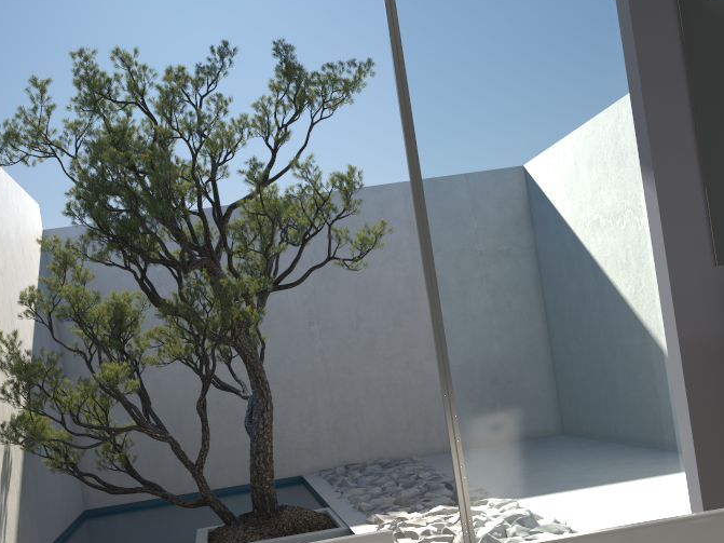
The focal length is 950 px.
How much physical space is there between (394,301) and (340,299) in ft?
1.79

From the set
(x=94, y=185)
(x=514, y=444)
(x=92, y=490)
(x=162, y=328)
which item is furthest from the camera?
(x=92, y=490)

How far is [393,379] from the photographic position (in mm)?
9543

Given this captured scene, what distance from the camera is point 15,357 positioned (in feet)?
17.8

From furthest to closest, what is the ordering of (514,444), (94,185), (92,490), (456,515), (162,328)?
(92,490) → (162,328) → (456,515) → (94,185) → (514,444)

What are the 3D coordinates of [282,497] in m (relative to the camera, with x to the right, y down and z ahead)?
(-0.70, 1.99, 8.26)

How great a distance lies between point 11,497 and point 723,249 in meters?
4.57

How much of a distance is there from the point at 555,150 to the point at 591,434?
3.63ft

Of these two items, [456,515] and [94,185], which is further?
[456,515]

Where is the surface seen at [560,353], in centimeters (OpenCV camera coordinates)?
(76, 32, 373)

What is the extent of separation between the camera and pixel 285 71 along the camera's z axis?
621 centimetres

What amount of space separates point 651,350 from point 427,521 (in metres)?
2.36

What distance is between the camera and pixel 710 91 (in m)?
3.80

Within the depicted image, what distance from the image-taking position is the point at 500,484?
364cm

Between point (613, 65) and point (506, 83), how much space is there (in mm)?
433

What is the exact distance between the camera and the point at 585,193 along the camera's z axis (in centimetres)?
382

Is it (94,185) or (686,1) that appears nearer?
(686,1)

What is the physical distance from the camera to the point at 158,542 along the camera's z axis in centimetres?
674

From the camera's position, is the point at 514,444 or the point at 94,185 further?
the point at 94,185

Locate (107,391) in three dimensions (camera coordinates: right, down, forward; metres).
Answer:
(-1.71, 0.80, 6.27)

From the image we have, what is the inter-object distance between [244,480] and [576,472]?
5998 mm

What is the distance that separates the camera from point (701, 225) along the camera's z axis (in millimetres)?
3750

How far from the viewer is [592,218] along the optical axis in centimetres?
381
